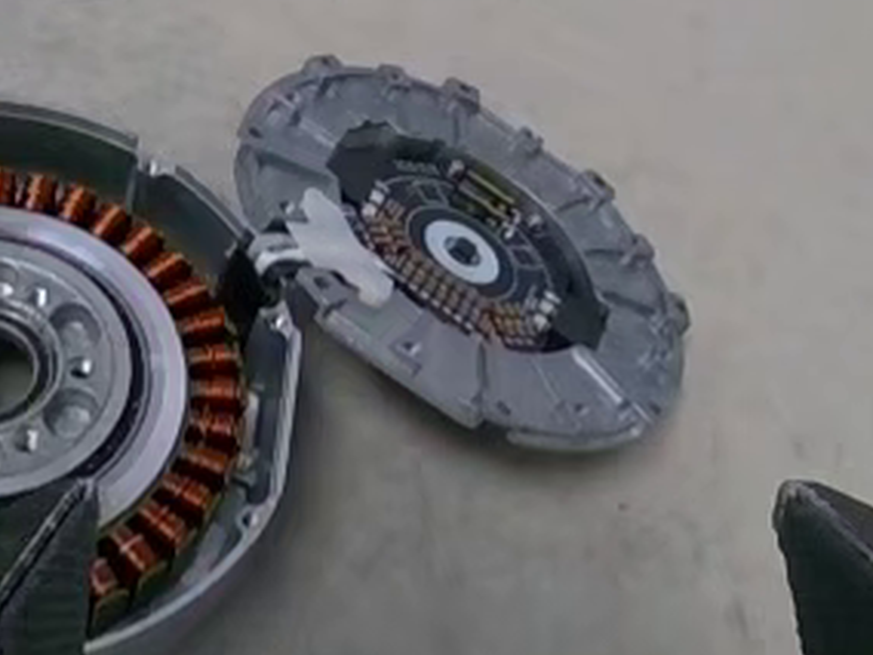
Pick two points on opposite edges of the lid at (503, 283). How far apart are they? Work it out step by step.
Physical size ≈ 8.4 cm
Edge pixels: (249, 107), (671, 399)
Size in the image = √((671 − 249)² + (399 − 107)²) = 513 px
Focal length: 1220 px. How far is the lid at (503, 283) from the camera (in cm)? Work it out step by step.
Distance from the camera = focal length × physical size ÷ size in the image = 1220 × 8.4 ÷ 513 = 20.0 cm
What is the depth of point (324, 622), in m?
0.174
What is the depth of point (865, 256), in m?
0.248
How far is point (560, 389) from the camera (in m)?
0.187
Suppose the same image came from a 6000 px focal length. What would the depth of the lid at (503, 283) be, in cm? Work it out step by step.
Distance from the camera = focal length × physical size ÷ size in the image = 6000 × 8.4 ÷ 513 = 98.2 cm
